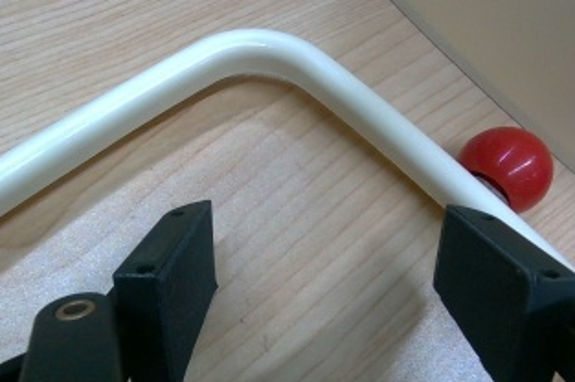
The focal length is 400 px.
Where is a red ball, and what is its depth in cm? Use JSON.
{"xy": [506, 155], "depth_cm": 10.6}
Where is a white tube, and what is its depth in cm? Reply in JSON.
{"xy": [237, 52], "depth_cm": 11.3}
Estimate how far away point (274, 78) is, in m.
0.13
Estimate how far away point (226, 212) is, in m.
0.11
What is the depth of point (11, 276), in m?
0.10
